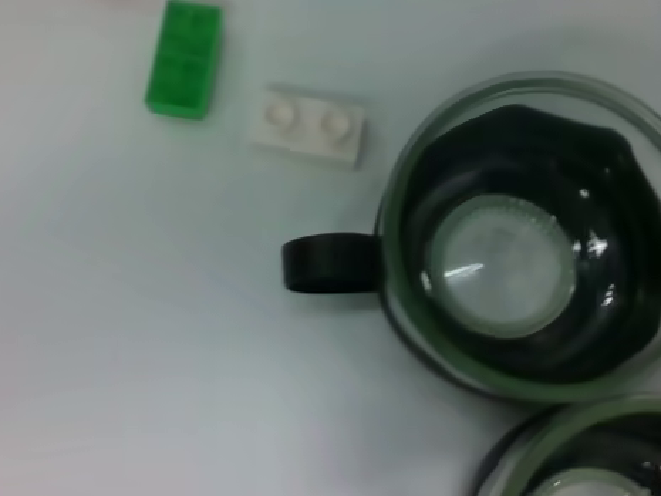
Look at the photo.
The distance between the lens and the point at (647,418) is 20.9 cm.
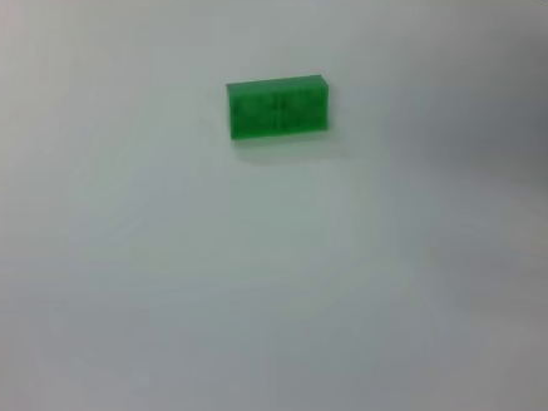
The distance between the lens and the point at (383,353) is 22.0 cm.
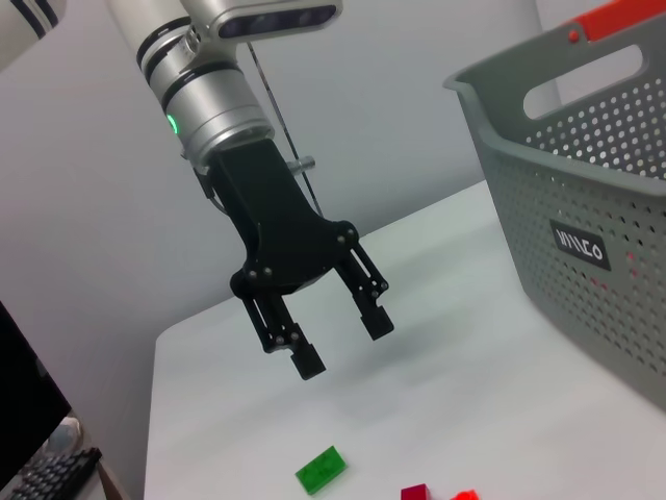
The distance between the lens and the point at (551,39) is 50.9 cm.
